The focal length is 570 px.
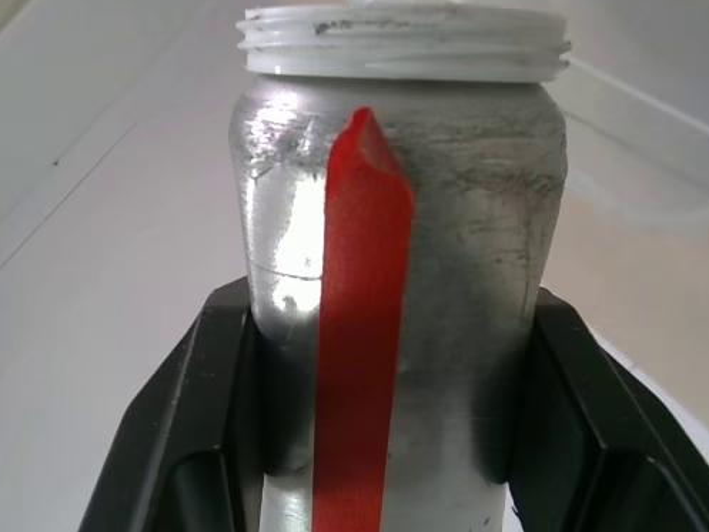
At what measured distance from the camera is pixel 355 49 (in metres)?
0.060

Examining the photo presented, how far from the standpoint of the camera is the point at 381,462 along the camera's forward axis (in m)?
0.072

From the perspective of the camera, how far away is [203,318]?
0.075 meters

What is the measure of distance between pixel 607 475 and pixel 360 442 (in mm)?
28

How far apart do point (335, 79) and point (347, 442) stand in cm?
4.4

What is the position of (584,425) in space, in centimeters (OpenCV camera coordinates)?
(2.5, 1.8, 6.3)

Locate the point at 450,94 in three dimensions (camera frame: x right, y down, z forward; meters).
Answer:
(0.010, -0.019, 0.062)

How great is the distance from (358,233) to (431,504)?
4.2cm

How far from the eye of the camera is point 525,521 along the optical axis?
7.7 cm

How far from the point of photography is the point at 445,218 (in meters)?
0.063

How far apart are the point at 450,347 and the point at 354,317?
13mm

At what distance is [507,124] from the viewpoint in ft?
0.205

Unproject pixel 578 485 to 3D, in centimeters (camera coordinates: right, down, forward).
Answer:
(2.5, 2.5, 6.4)

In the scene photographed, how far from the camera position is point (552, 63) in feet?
0.219

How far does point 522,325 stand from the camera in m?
0.073

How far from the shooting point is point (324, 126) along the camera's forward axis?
6.2cm
